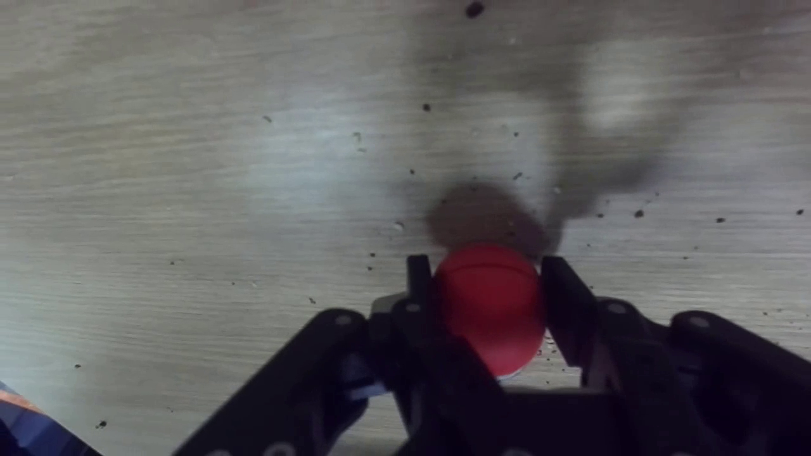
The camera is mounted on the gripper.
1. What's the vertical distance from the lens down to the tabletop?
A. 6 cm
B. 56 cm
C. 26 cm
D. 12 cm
D. 12 cm
